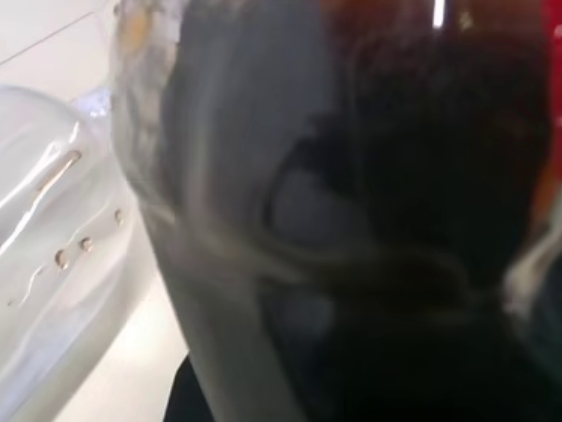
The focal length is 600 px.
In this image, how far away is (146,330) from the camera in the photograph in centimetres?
17.7

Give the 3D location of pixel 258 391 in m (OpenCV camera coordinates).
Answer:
(-0.003, 0.022, 0.076)

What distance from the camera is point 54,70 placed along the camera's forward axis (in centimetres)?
31.3

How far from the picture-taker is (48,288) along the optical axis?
186mm

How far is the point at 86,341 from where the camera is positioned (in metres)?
0.17

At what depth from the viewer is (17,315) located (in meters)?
0.18

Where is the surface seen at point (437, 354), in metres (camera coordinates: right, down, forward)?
(0.023, 0.021, 0.087)

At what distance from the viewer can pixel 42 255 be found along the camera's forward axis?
0.19m

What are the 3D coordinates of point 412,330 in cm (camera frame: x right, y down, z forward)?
(2.1, 1.9, 9.6)

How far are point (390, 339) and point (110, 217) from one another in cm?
13.7

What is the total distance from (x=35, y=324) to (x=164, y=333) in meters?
0.04

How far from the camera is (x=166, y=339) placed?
0.17 metres

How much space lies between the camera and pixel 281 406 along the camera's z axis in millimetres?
70

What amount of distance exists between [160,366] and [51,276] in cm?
4.8

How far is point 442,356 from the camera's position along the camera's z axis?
0.282 ft
